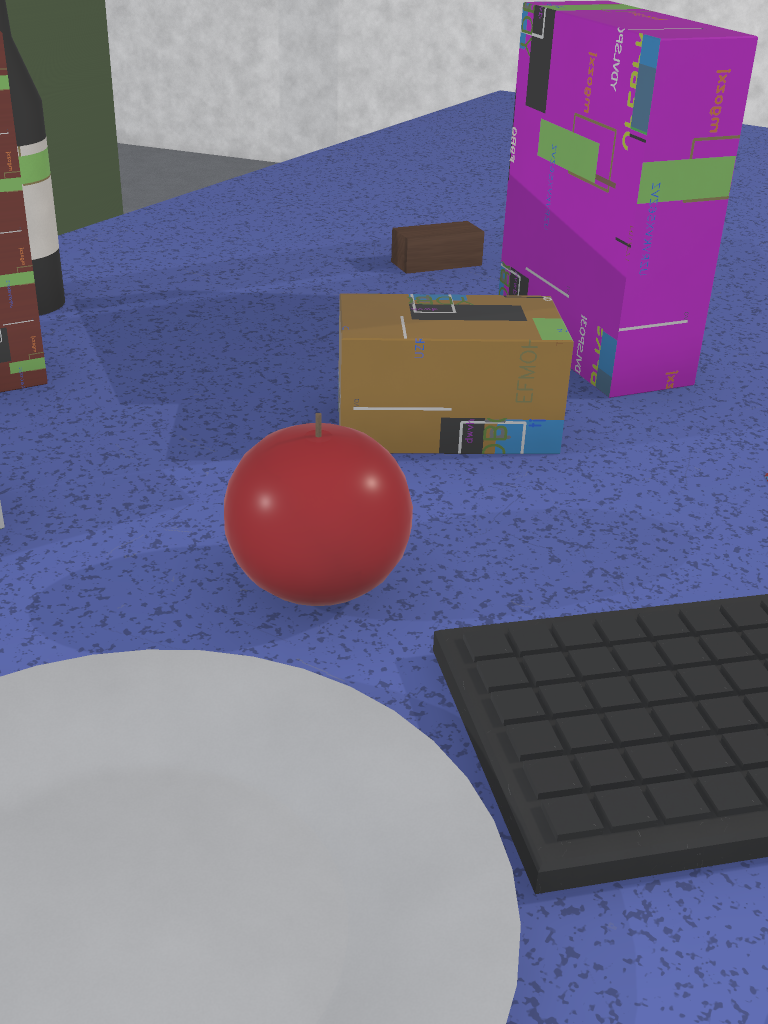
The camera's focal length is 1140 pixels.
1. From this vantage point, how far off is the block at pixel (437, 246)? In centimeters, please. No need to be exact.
It's 89 cm away.
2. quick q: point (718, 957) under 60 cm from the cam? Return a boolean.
True
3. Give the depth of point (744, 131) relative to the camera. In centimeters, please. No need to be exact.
Depth: 139 cm.
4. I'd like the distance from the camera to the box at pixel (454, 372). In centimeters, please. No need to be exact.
61 cm.
